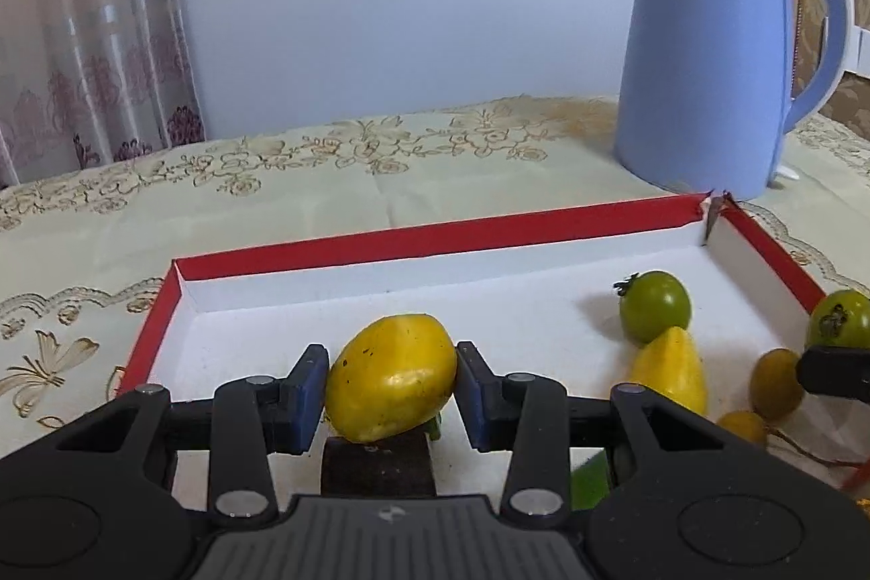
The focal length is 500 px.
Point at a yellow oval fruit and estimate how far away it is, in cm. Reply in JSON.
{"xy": [392, 377], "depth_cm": 12.9}
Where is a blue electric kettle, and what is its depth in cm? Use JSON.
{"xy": [709, 105], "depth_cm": 31.2}
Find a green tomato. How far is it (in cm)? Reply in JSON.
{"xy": [653, 302], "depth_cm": 20.1}
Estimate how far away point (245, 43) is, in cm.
107.6
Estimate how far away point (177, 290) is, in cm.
24.7
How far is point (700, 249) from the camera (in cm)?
26.9
